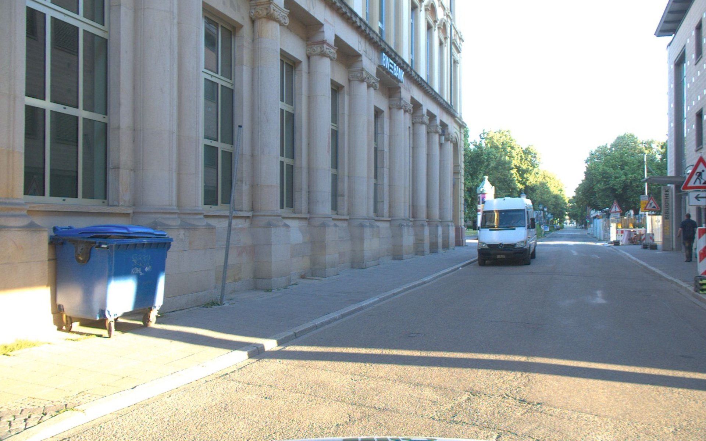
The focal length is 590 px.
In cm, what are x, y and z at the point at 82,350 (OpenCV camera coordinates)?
(-321, 148, 691)

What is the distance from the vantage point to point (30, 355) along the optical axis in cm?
655

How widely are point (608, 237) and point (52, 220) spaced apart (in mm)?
50657

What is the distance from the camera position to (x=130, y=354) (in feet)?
22.6

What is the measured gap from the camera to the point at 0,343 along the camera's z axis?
21.5ft

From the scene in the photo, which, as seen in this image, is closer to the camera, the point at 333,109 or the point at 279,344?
the point at 279,344

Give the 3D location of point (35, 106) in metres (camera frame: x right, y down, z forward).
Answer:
(-4.37, -1.42, 8.01)

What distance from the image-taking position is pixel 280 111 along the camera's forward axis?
43.4ft

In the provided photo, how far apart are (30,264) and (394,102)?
1734 cm

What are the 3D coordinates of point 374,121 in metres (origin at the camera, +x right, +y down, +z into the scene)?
(0.53, -3.00, 19.47)

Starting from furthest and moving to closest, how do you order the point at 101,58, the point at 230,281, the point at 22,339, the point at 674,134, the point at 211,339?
1. the point at 674,134
2. the point at 230,281
3. the point at 101,58
4. the point at 211,339
5. the point at 22,339

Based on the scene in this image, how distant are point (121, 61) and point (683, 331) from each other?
30.6 ft

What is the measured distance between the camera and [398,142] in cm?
2278

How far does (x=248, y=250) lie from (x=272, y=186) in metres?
1.48

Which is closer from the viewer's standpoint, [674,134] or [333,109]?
[333,109]

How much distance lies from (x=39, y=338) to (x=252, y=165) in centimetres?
662

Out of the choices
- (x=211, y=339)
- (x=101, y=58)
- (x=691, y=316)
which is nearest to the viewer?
(x=211, y=339)

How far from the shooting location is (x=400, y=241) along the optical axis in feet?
74.1

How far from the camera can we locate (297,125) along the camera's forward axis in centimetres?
1560

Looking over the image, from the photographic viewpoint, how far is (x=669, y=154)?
32.8m

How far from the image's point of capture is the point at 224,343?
7.73m

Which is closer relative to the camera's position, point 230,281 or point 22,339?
point 22,339

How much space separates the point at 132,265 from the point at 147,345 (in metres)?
1.04
